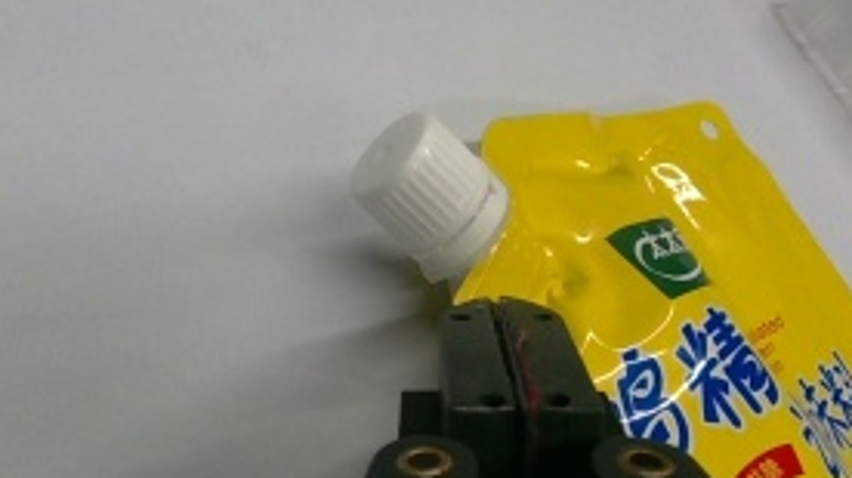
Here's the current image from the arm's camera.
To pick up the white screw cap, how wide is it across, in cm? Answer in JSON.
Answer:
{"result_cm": 2.4}
